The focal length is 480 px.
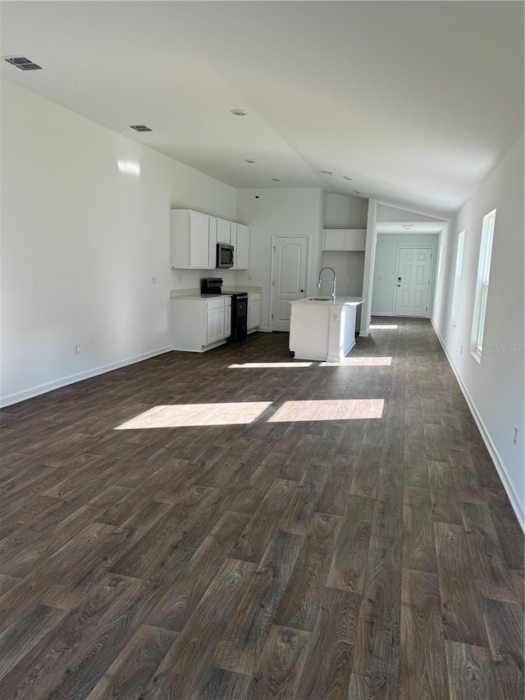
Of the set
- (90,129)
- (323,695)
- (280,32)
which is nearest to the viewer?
(323,695)

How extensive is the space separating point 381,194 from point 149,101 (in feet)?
16.2

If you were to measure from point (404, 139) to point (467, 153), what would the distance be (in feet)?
1.89

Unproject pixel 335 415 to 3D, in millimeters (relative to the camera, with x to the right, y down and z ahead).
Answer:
(687, 621, 4523)

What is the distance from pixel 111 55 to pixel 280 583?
362cm

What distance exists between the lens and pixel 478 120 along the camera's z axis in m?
3.24

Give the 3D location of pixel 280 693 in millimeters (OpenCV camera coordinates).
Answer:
(60, 1121, 1562)

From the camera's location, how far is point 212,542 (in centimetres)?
242

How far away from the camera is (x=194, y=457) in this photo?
11.4ft

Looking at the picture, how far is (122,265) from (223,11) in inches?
157

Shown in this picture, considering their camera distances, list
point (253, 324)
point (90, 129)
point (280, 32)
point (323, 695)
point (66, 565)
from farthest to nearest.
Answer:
point (253, 324)
point (90, 129)
point (280, 32)
point (66, 565)
point (323, 695)

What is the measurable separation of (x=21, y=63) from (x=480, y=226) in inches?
185

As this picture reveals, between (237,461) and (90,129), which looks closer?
(237,461)

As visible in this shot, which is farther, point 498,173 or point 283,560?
point 498,173

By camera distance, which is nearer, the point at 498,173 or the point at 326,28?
the point at 326,28

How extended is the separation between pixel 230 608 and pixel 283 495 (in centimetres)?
103

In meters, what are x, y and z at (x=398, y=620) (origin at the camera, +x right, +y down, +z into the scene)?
(0.54, 1.08, 1.90)

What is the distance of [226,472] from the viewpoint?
3.24 meters

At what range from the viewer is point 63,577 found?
6.95 feet

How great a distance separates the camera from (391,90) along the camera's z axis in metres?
3.14

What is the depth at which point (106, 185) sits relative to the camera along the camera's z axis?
18.6ft

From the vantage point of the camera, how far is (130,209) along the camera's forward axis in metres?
6.23

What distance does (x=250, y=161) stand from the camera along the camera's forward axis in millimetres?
7121
